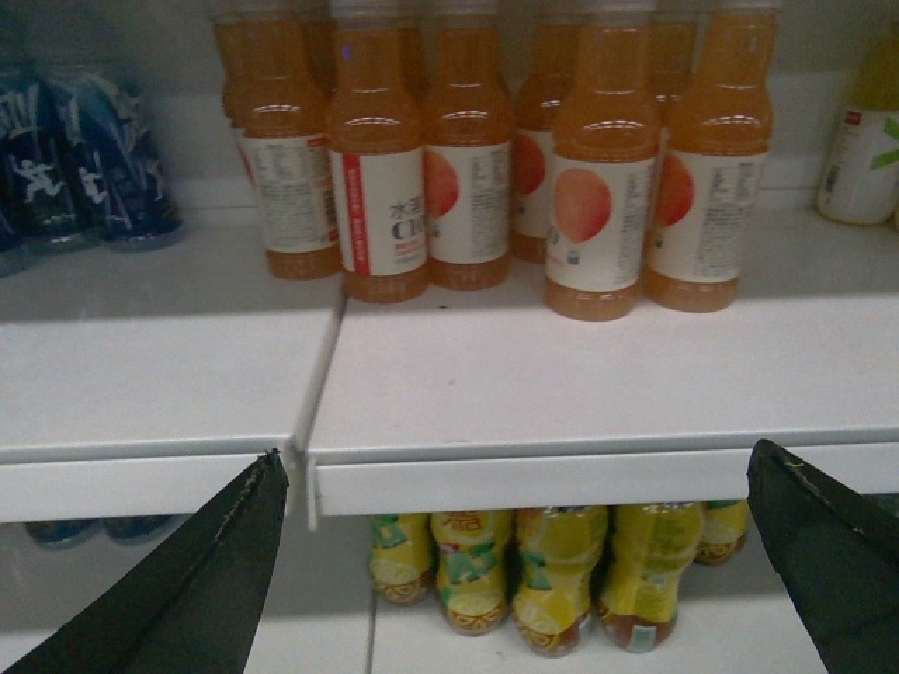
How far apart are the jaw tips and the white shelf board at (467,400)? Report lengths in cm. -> The fingertips are 20.6 centimeters from the white shelf board at (467,400).
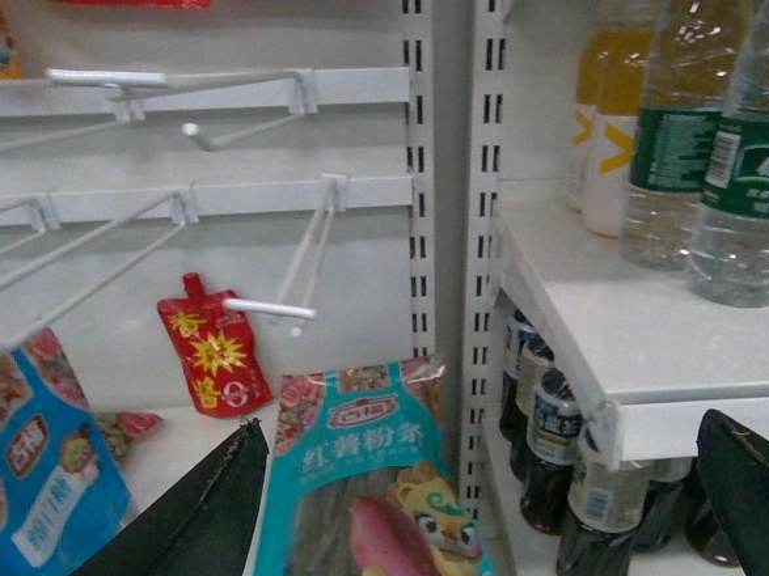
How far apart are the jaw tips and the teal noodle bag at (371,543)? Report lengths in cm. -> The fingertips are 35.5 centimeters from the teal noodle bag at (371,543).
